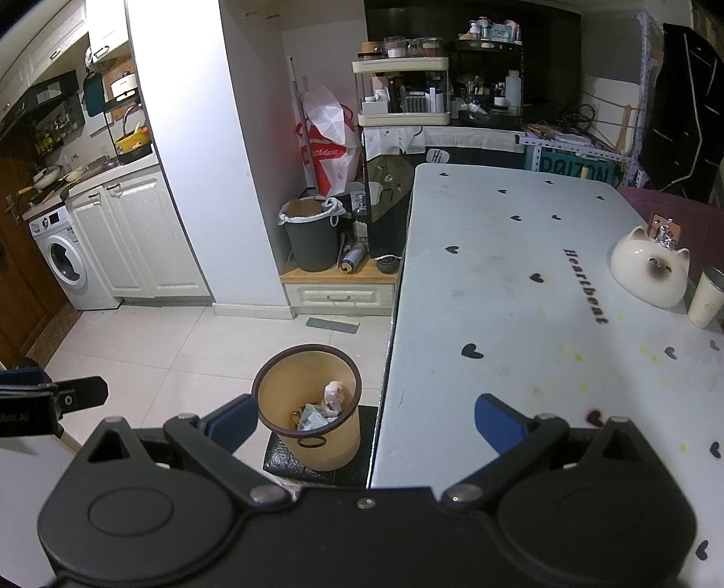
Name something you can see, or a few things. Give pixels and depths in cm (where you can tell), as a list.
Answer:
- cat-shaped ceramic bowl (650, 267): 44.9 cm
- white table (521, 294): 52.7 cm
- paper cup (706, 296)
- grey lined bin (312, 235): 134.0 cm
- washing machine (64, 263)
- spray can (352, 258): 142.7 cm

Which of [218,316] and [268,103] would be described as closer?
[268,103]

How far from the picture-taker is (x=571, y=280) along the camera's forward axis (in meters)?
0.543

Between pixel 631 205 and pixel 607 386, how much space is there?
2.630 ft

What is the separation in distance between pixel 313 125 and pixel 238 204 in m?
0.444

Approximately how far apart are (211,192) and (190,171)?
0.440 ft

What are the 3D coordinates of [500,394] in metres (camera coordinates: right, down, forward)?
(0.165, 0.099, 0.396)

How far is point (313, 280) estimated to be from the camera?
4.797ft

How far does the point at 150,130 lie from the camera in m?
1.016

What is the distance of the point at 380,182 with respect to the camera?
1.216 m

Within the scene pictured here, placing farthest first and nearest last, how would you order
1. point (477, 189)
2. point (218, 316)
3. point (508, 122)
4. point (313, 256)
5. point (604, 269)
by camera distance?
point (218, 316), point (313, 256), point (508, 122), point (477, 189), point (604, 269)

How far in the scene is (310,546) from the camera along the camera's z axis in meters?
0.044

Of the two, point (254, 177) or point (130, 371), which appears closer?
point (254, 177)

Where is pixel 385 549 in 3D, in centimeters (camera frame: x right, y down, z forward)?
(0.2, 3.6, 4.3)

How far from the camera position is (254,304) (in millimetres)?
1619

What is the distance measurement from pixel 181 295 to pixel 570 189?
188.9 centimetres

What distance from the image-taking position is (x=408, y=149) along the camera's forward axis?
110.7 cm

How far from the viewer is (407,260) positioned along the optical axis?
61.6 centimetres
